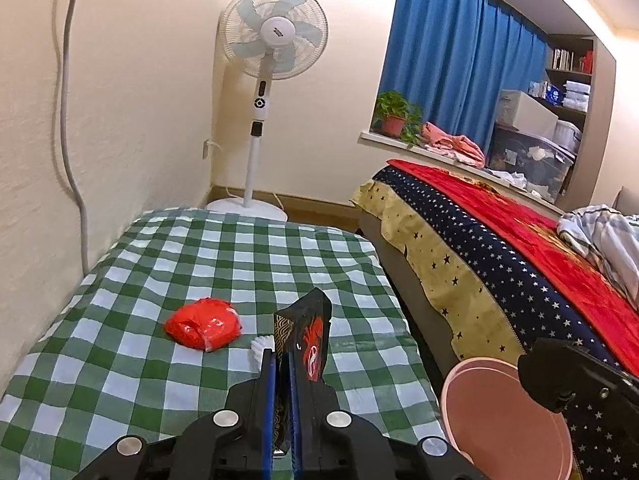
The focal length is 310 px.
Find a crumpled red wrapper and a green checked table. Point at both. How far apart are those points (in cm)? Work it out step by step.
Crumpled red wrapper: at (204, 329), depth ≈ 32.0 cm
Green checked table: at (192, 265), depth ≈ 46.1 cm
Difference in the image plane ≈ 9.3 cm
Depth difference = 46.1 - 32.0 = 14.1 cm
Total distance = sqrt(difference in the image plane^2 + depth difference^2) = sqrt(9.3^2 + 14.1^2) = 16.9 cm
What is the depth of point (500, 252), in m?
0.495
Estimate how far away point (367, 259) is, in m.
0.544
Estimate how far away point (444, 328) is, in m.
0.638
